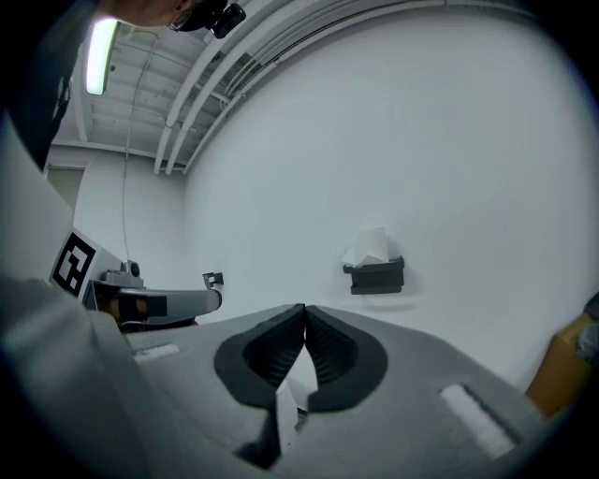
the point at x=286, y=190 depth from viewpoint: 24.8 in
further back: the point at x=302, y=143 or the point at x=214, y=229: The point at x=214, y=229
far object the point at x=231, y=295 vs the point at x=210, y=120: The point at x=210, y=120
the point at x=285, y=278 observed depth: 24.9 in
camera range to the point at x=308, y=229: 22.3 in
the point at x=214, y=229 to the point at x=308, y=229 dist: 34.8 in
estimated 3D distance, the point at x=210, y=120 to the point at x=302, y=143: 70.9 in
